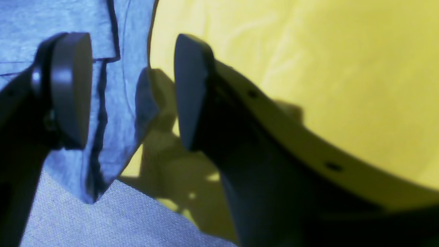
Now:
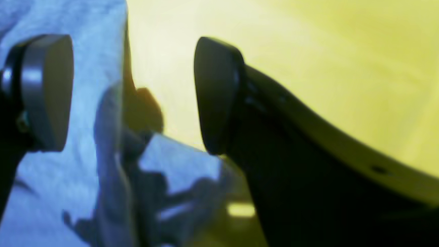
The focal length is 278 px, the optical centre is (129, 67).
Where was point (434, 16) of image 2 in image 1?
out of view
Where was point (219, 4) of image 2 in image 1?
out of view
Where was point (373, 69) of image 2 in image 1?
out of view
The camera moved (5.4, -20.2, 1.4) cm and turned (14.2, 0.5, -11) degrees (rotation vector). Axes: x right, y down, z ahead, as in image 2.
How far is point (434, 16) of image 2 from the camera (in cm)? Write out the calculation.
Match in image 1: out of view, so can't triangulate
Estimated depth ≈ 18.4 cm
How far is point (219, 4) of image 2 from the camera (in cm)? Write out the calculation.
Match in image 1: out of view, so can't triangulate
Estimated depth ≈ 21.3 cm
